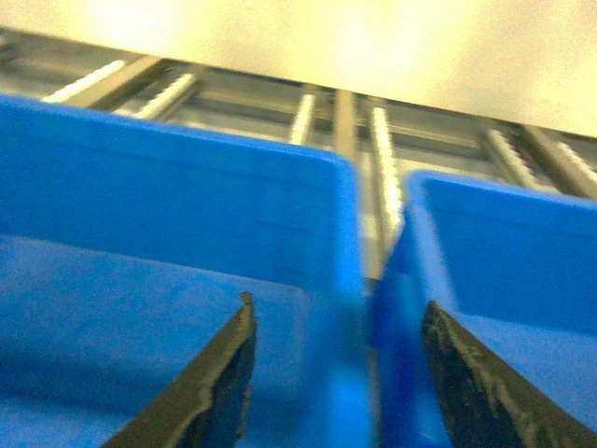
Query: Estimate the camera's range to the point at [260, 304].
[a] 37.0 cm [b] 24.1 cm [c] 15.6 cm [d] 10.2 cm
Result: a
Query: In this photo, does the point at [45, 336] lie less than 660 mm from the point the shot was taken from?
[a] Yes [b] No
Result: a
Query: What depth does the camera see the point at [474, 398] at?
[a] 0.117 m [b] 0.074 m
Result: b
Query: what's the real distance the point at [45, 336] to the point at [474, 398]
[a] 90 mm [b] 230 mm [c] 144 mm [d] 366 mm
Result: d
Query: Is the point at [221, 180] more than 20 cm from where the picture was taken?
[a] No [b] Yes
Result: b
